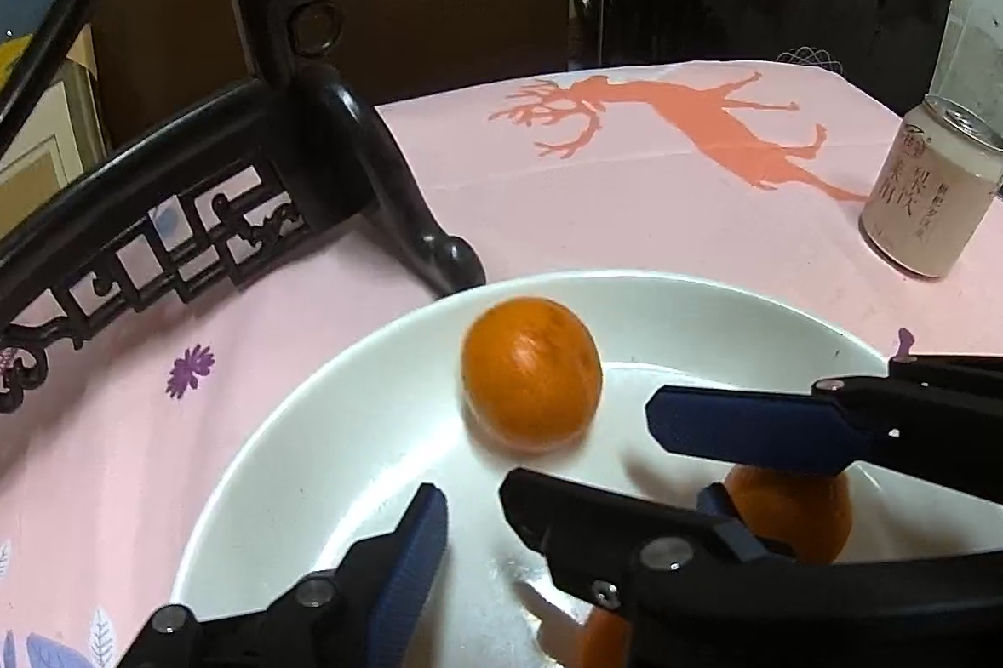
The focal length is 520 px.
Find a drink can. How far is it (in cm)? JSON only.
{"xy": [931, 201], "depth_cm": 21.1}
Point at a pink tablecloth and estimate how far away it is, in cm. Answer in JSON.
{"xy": [654, 217], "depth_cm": 25.1}
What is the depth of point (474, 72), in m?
0.81
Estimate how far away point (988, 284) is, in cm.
24.6
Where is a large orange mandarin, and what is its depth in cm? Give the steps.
Location: (531, 385)
Endpoints: (517, 296), (543, 455)
Size in pixels = sqrt((543 - 517)**2 + (455 - 296)**2) = 161 px
True size ~ 4.6 cm
Distance = focal length * true size / size in pixels = 520 * 4.6 / 161 = 14.9 cm
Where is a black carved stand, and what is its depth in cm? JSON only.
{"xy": [169, 226], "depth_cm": 15.9}
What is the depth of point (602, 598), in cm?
7.8
